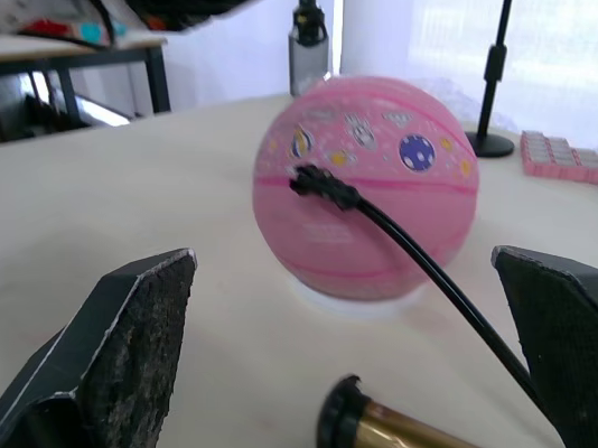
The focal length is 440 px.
The point at (401, 288) sits 31.1 cm from the camera.
Depth-wise, the point at (316, 262) exceeds the point at (563, 306) by 22.8 cm.
Comparing how far the point at (572, 76) and the point at (283, 192) are from the camera, the farther is the point at (572, 76).
The camera depth at the point at (377, 276) is 29.8 cm.
In camera coordinates, the point at (520, 164) has a depth of 63.0 cm.
